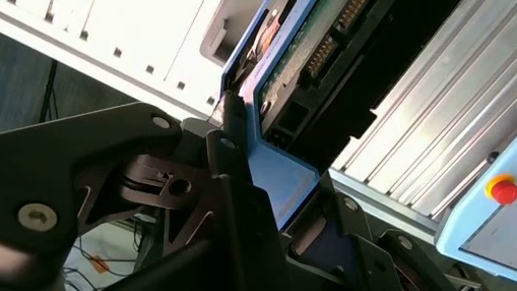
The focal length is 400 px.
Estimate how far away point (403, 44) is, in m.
0.114
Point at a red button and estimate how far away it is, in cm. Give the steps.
Position in the image: (505, 191)
Endpoints: (496, 183), (514, 201)
Size in the image = sqrt((514 - 496)^2 + (201 - 183)^2) = 25 px
Real size ≈ 3.0 cm
Distance from the camera = focal length * real size / size in the image = 400 * 3.0 / 25 = 48.0 cm
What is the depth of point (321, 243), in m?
0.120
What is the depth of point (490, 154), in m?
0.505
